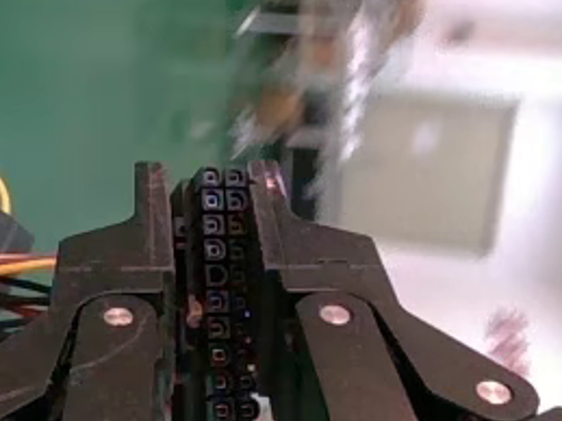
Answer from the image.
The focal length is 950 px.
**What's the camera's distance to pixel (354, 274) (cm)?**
Approx. 12.5 cm

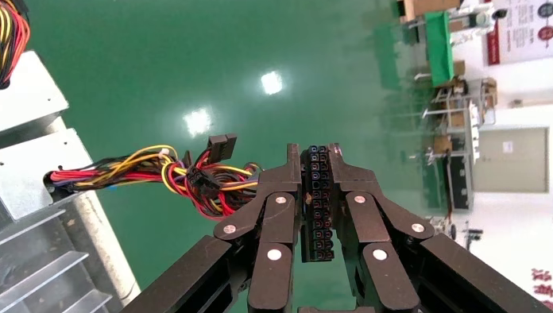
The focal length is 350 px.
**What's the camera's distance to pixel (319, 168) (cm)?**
Approx. 14.9 cm

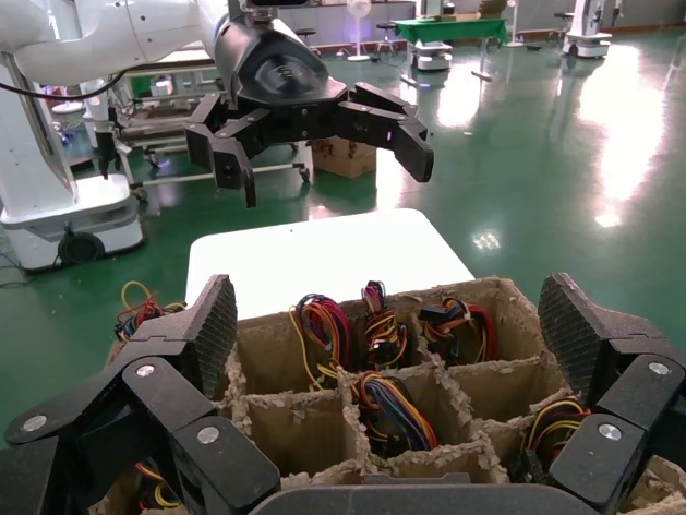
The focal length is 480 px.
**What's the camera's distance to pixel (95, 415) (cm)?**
Approx. 9.3 cm

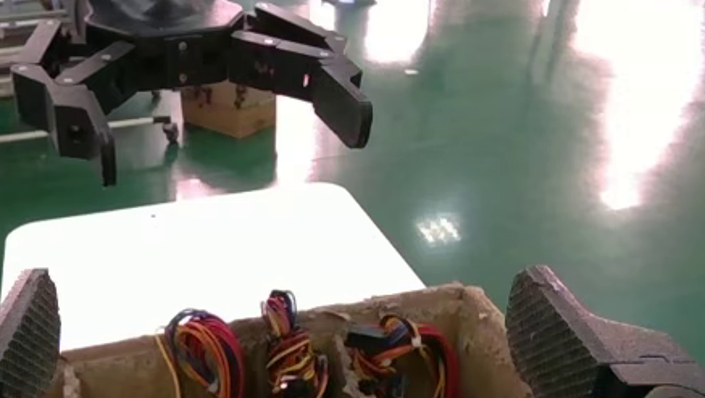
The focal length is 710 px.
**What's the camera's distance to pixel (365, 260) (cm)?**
Approx. 103.9 cm

